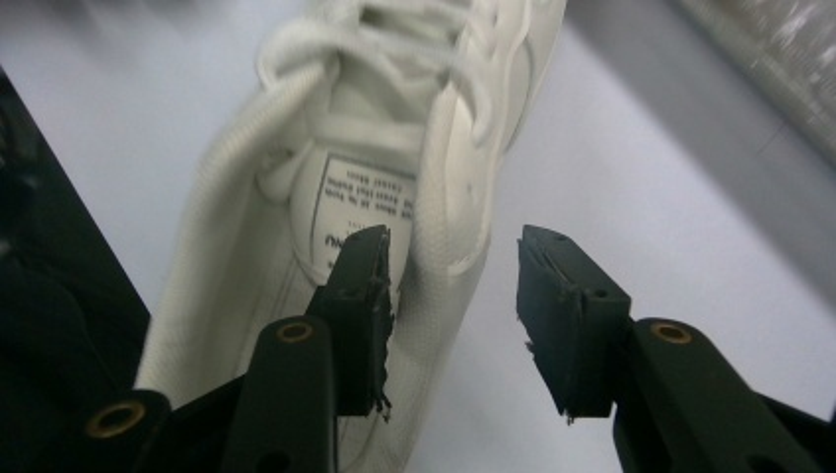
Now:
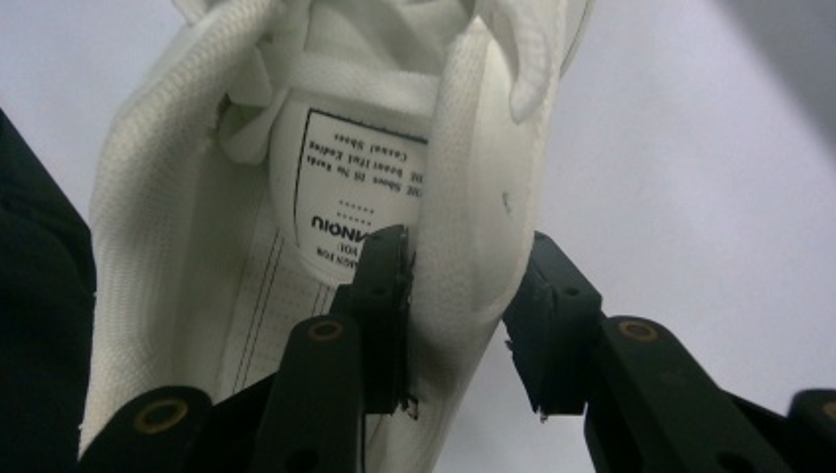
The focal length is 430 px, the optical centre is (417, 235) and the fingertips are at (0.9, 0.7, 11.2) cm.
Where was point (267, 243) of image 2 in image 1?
[282, 267]
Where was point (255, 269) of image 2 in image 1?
[271, 290]
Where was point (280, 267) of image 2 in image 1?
[293, 288]
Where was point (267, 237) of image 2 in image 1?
[282, 262]
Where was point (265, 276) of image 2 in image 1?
[278, 297]
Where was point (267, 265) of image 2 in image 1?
[281, 286]
